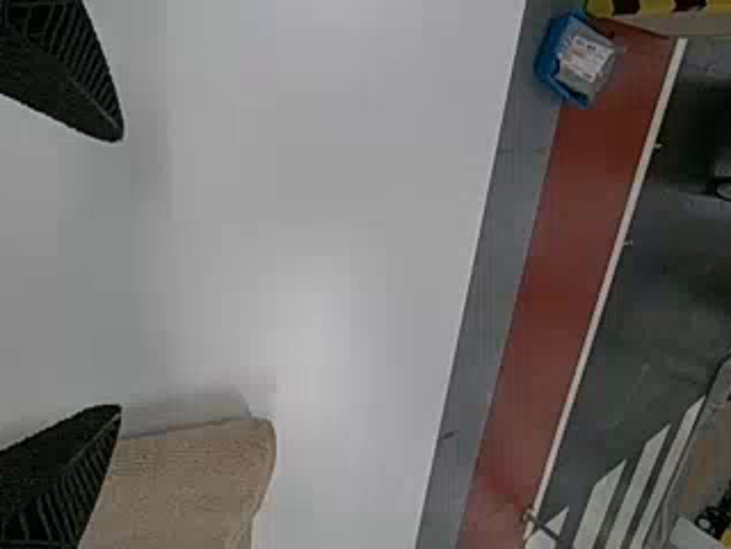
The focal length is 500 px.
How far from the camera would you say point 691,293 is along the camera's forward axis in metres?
3.86

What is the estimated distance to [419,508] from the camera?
1.811ft

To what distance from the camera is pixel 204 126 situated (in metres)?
0.25

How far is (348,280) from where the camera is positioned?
359 millimetres

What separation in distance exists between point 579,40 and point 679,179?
1.70 meters

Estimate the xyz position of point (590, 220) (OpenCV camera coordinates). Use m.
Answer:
(1.054, -0.254, 2.426)

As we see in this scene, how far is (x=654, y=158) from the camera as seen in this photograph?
8.723 feet

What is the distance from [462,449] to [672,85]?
6.632ft

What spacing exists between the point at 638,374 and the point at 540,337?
1673 millimetres

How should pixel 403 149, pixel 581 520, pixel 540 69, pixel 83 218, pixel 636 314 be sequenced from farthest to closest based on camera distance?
pixel 581 520 → pixel 636 314 → pixel 540 69 → pixel 403 149 → pixel 83 218

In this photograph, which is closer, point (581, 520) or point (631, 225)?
point (631, 225)

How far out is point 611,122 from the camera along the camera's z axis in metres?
2.24

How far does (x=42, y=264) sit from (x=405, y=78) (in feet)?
0.80

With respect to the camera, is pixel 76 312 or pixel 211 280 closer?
pixel 76 312

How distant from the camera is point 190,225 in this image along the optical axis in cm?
26.5

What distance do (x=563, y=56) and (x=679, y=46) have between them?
1.10 metres

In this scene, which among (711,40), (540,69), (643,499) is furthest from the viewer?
(643,499)

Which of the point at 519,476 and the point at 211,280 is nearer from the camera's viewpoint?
the point at 211,280

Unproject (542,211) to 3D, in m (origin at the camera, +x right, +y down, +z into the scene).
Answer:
(0.724, -0.260, 2.110)

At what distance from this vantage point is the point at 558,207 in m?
2.19

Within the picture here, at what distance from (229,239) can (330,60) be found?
0.12 m

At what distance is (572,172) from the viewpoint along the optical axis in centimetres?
216.9

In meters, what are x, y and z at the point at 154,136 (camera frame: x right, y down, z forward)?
(-0.105, -0.069, 0.237)
